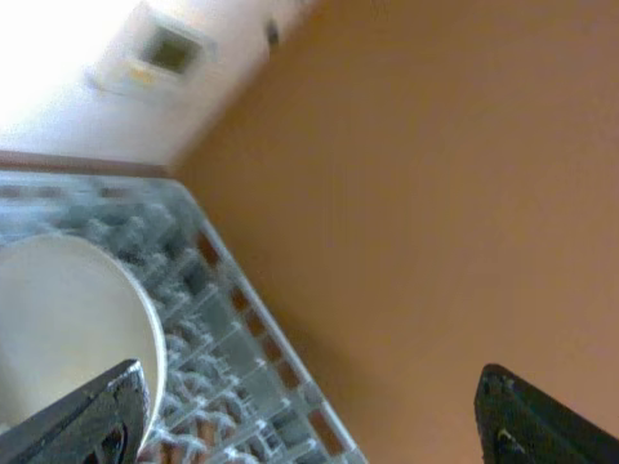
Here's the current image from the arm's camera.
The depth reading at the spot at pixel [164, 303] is 54.0 centimetres.
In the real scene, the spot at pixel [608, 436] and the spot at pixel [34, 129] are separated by 64.0 centimetres, point to point.
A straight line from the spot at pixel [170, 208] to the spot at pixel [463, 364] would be 45.8 centimetres long.
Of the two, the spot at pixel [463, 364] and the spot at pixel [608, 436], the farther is the spot at pixel [463, 364].
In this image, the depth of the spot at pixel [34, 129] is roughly 53.4 centimetres.
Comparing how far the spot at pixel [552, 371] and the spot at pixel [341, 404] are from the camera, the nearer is the spot at pixel [552, 371].
